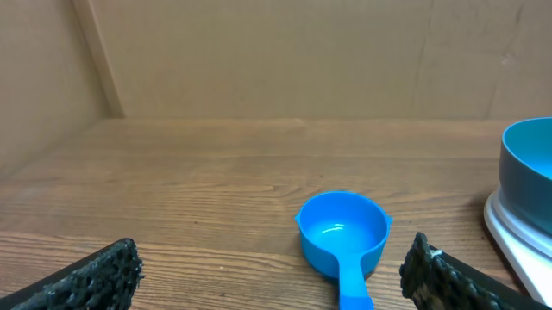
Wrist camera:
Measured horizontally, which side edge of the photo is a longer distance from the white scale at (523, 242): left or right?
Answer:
left
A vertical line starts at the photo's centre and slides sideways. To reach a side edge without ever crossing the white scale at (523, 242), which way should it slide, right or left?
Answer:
left
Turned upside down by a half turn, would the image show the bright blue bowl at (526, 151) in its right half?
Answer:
no
